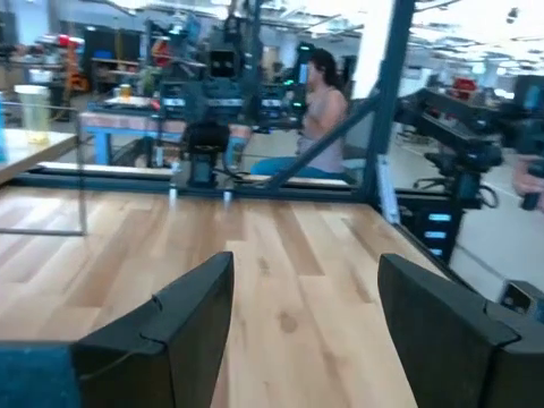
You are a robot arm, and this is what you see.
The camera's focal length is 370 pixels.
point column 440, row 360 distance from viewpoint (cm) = 7.4
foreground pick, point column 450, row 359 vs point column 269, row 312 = point column 450, row 359
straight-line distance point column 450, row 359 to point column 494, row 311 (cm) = 1.3
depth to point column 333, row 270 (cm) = 50.9
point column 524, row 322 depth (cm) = 6.5
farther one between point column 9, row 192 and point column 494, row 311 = point column 9, row 192
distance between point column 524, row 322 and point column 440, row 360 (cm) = 1.8
